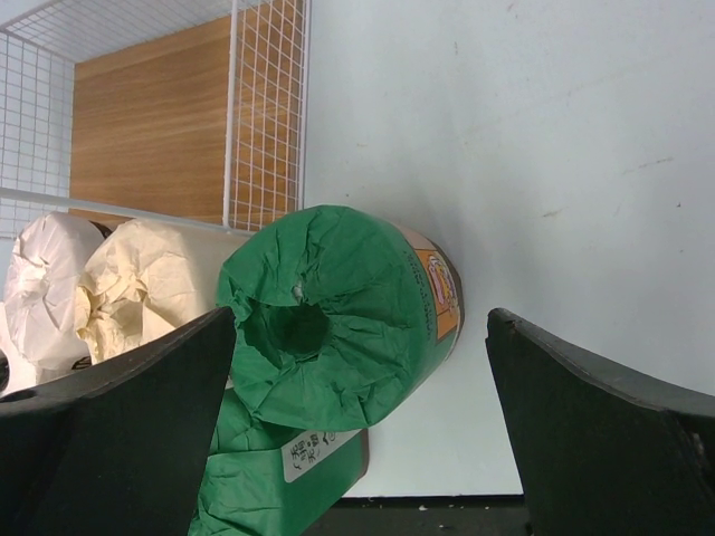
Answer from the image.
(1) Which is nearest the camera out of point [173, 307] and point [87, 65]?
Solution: point [173, 307]
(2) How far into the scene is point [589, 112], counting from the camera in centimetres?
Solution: 25.2 centimeters
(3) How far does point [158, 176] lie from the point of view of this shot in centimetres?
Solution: 40.3 centimeters
